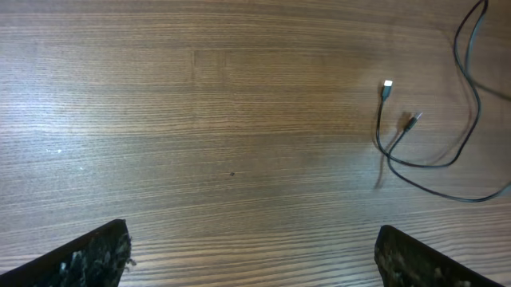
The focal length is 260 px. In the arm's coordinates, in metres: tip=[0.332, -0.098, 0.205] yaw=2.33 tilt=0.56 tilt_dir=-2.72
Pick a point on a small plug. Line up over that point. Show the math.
Small plug: pixel (413, 119)
Spot straight below the gripper: (217, 184)
Gap right in the picture ≈ 0.280 m
Gap up in the picture ≈ 0.092 m
Picture right, in the arm's axes = (cos(yaw), sin(yaw)) = (cos(2.33), sin(2.33)) = (-0.688, 0.725)
Picture up, in the arm's axes = (-sin(yaw), cos(yaw)) = (-0.725, -0.688)
Move = gap right · picture right + gap up · picture up = 0.280 · (-0.688, 0.725) + 0.092 · (-0.725, -0.688) = (-0.259, 0.140) m
Goal = tip + move = (0.332, -0.098) + (-0.259, 0.140) = (0.073, 0.042) m
Distance to move = √((-0.259)² + 0.140²) = 0.294 m
Lined up before moving (within 0.02 m)? 0.294 ≥ 0.02, so no
